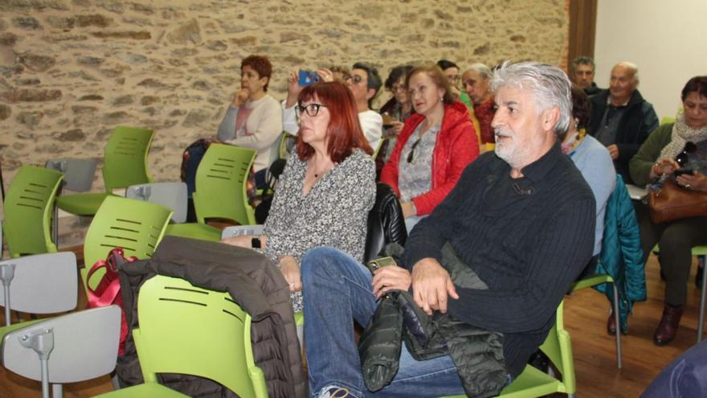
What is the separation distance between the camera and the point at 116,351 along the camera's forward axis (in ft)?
6.94

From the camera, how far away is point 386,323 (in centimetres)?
188

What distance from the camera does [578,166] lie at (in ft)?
9.61

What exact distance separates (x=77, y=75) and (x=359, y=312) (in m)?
4.32

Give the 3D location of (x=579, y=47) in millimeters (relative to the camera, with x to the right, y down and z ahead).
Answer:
(2865, -1924, 9000)

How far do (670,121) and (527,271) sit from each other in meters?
3.01

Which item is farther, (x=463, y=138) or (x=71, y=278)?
(x=463, y=138)

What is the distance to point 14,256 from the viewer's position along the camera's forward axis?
344cm

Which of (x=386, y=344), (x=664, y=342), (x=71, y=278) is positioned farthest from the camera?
(x=664, y=342)

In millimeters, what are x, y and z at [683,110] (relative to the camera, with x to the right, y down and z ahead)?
(1830, -490, 3941)

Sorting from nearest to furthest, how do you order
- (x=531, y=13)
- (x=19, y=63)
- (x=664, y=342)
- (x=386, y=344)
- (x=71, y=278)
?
(x=386, y=344)
(x=71, y=278)
(x=664, y=342)
(x=19, y=63)
(x=531, y=13)

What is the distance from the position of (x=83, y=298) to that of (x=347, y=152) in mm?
2373

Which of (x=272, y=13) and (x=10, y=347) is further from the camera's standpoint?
(x=272, y=13)

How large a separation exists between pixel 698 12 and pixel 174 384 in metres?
7.51

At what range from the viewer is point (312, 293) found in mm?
2012

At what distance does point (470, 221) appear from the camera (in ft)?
7.14

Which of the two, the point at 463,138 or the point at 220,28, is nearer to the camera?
the point at 463,138

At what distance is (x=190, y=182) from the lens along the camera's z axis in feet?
17.2

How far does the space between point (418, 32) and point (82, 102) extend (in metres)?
3.63

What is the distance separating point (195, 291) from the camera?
1.92 meters

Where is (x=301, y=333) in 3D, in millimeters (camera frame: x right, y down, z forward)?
(-179, 463, 2453)

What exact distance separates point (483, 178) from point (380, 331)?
0.66m

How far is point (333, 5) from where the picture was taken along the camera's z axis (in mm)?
6902
